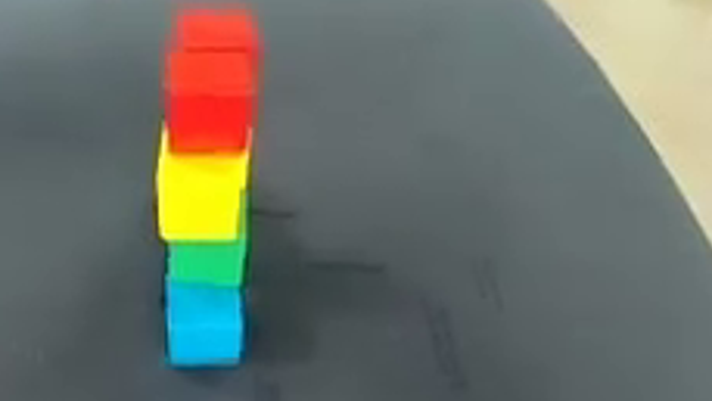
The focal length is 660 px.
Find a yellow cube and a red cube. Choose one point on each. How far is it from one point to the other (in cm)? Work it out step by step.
Yellow cube: at (200, 188), depth ~ 24.0 cm
Red cube: at (206, 85), depth ~ 22.4 cm
Offset across the image ~ 3.5 cm
Depth offset = 24.0 - 22.4 = 1.6 cm
Distance = sqrt(offset across the image**2 + depth offset**2) = sqrt(3.5**2 + 1.6**2) = 3.8 cm
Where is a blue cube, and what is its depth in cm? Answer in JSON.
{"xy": [206, 312], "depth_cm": 26.5}
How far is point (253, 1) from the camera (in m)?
0.549
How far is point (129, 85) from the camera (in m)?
0.438
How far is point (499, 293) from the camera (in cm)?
32.6
